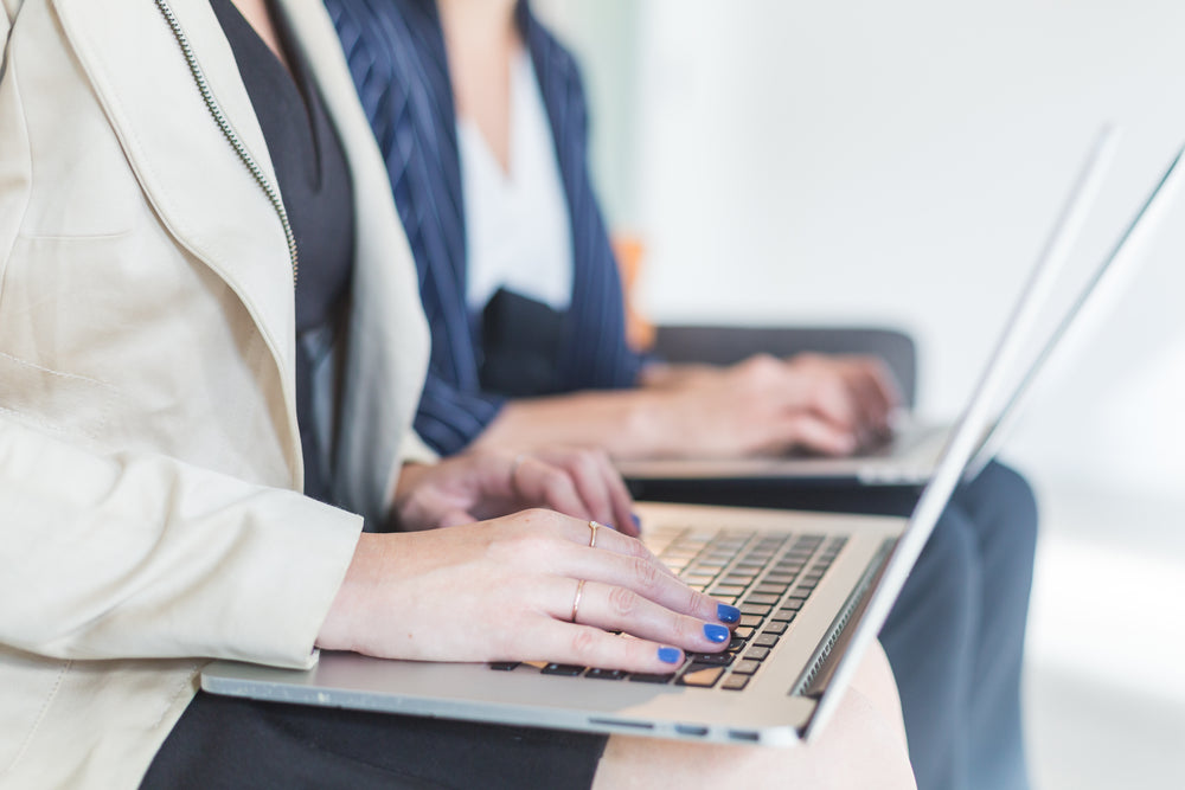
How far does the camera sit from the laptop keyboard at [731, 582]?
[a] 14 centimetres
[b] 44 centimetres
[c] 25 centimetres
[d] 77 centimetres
d

